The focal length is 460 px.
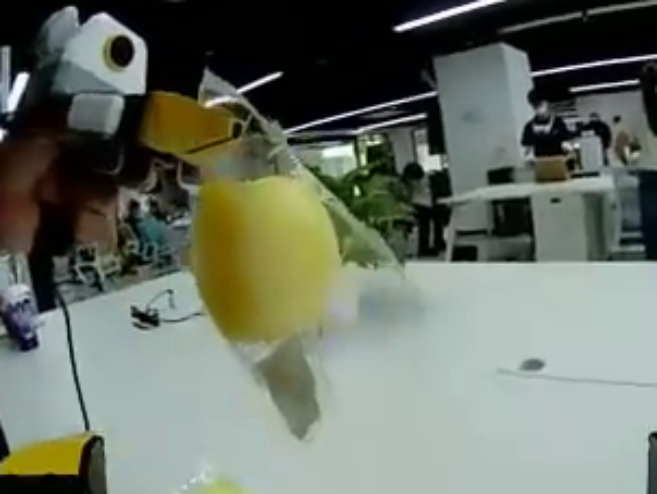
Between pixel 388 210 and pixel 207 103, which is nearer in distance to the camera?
pixel 207 103

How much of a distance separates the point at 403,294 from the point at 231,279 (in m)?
0.896

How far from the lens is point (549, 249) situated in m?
3.023

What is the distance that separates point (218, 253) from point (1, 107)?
2558mm

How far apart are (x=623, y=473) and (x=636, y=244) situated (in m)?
2.930

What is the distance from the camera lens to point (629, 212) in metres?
2.626

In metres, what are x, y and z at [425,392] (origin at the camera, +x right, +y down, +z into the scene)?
(0.126, 0.195, 0.580)

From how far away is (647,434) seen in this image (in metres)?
0.357

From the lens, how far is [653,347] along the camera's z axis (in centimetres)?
52.1

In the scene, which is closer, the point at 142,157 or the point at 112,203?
the point at 142,157

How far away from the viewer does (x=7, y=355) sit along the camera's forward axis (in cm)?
103.6

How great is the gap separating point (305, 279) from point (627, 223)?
322.9 centimetres

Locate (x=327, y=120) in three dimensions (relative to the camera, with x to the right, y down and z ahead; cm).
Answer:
(-3.1, -165.5, 587.5)

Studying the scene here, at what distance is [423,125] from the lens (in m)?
6.089

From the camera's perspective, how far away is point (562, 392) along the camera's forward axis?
0.490m

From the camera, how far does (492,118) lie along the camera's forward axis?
17.611 feet

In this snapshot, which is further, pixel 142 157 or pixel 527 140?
pixel 527 140
